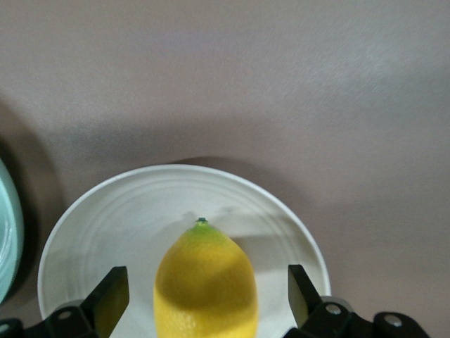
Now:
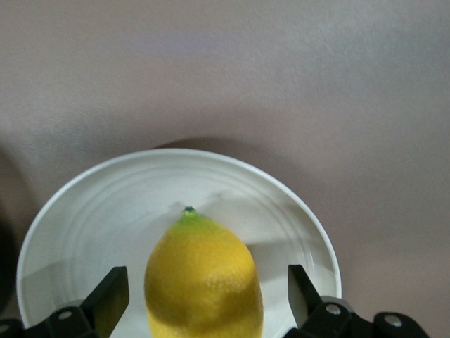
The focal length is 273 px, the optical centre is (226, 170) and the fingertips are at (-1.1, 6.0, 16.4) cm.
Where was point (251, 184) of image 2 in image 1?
[259, 204]
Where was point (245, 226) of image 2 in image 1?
[250, 241]
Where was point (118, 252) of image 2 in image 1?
[131, 250]
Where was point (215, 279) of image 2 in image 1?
[221, 284]
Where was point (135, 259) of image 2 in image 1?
[146, 258]
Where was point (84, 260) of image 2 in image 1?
[98, 254]
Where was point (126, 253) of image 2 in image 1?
[139, 252]
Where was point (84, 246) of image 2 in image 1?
[100, 242]
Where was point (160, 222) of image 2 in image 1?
[173, 227]
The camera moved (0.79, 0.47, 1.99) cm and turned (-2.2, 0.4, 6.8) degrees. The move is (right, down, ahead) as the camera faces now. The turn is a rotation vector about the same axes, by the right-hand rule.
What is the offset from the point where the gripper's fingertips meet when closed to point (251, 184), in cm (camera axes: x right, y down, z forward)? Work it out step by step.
In image 1: (259, 204)
Lens distortion: small
Corrected for the turn = (259, 204) rotated by (2.2, -0.4, -6.8) degrees = (260, 189)
Disparity in x = 260 - 251 = 9 px, too small to triangulate
Depth ≈ 16.5 cm
Right of the camera = (x - centre x) * depth / focal length = (251 - 226) * 16.5 / 273 = 1.5 cm
Down from the camera = (y - centre y) * depth / focal length = (184 - 170) * 16.5 / 273 = 0.8 cm
From the fingertips = (right, down, depth) - fingertips = (1.5, 0.8, 16.5) - (-1.1, 6.0, 16.4) = (2.6, -5.2, 0.1) cm
Would the fingertips close on that exact spot? no
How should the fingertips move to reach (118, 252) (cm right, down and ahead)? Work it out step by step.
In image 1: (131, 250)
Lens distortion: small
Corrected for the turn = (131, 250) rotated by (2.2, -0.4, -6.8) degrees = (139, 250)
Disparity in x = 139 - 118 = 21 px
Pixels from centre = 139 - 226 = -87 px
Depth = (focal length * move right - pixels from centre * move ahead) / disparity = (273 * 0.79 - (-87) * 1.99) / 21 = (215.67 - (-173.13)) / 21 = 388.8 / 21 = 18.5 cm
Right of the camera = (x - centre x) * depth / focal length = (118 - 226) * 18.5 / 273 = -7.3 cm
Down from the camera = (y - centre y) * depth / focal length = (252 - 170) * 18.5 / 273 = 5.6 cm
From the fingertips = (right, down, depth) - fingertips = (-7.3, 5.6, 18.5) - (-1.1, 6.0, 16.4) = (-6.2, -0.4, 2.1) cm
Would the fingertips close on that exact spot? no
